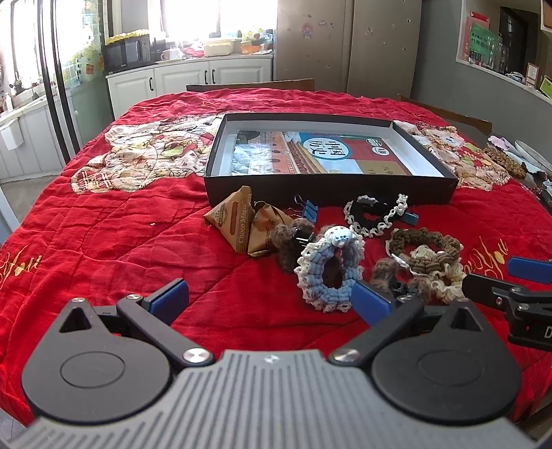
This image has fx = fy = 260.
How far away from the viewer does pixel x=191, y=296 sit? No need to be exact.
Approx. 195 mm.
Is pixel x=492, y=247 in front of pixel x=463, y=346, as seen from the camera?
No.
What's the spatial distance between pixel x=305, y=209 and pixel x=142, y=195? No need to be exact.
Approx. 205 mm.
